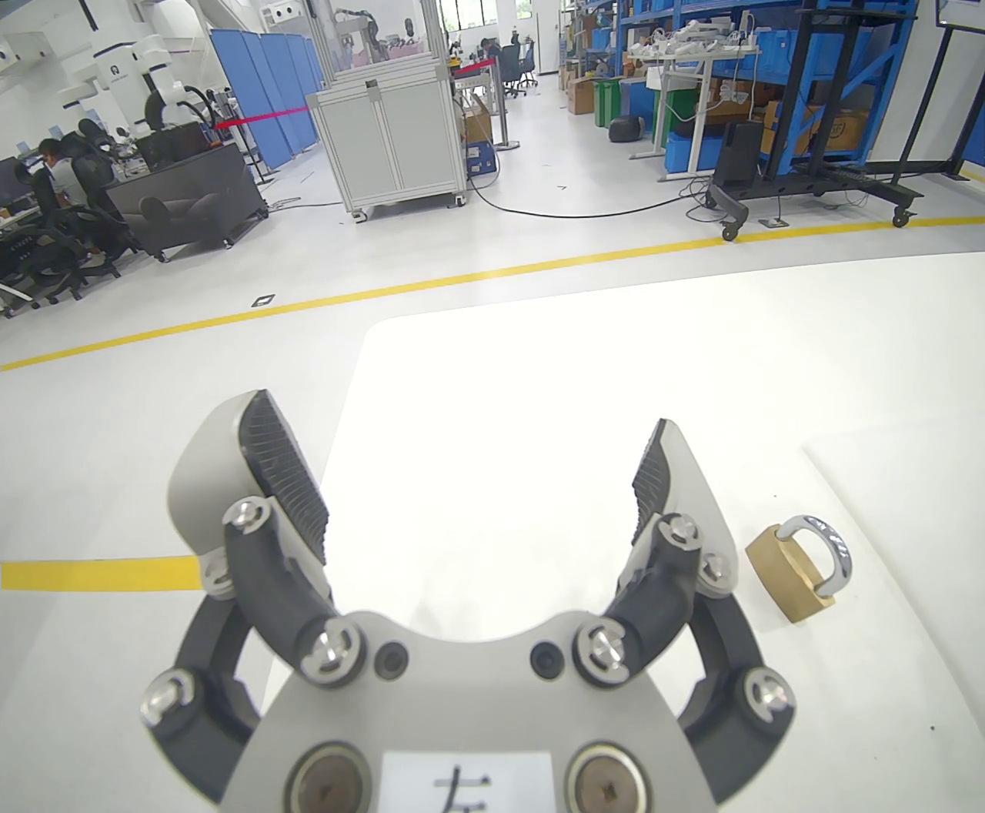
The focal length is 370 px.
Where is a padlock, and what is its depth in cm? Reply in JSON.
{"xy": [791, 575], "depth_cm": 18.7}
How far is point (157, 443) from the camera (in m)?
1.47
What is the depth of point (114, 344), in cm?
220.3
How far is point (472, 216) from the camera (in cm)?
264.6
